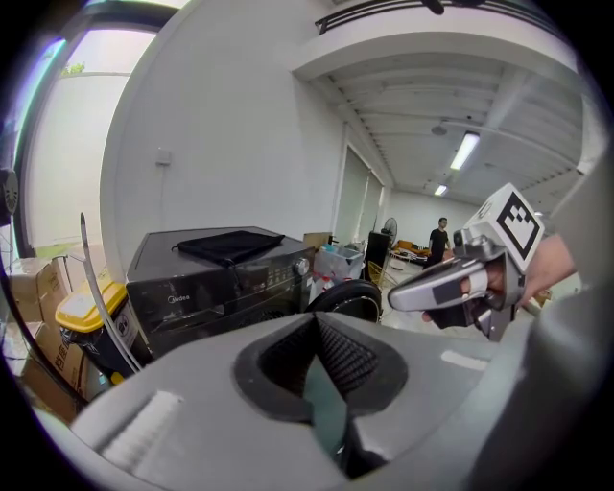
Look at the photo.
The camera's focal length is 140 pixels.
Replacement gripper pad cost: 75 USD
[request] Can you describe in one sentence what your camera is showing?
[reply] A wide-angle view of a white-walled indoor space shows a dark Midea appliance with a black cloth on top, a hand holding a gripper device with a black-and-white marker cube, and a person in dark clothing in the background.
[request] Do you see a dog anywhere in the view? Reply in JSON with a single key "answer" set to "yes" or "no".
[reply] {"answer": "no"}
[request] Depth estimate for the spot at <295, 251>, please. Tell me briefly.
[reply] That's 0.48 m.
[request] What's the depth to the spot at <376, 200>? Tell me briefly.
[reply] Roughly 4.26 m from the viewpoint.
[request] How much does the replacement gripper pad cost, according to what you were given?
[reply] The replacement gripper pad costs 75 USD.
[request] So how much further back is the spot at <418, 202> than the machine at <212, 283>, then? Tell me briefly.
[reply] Approximately 4.16 m.
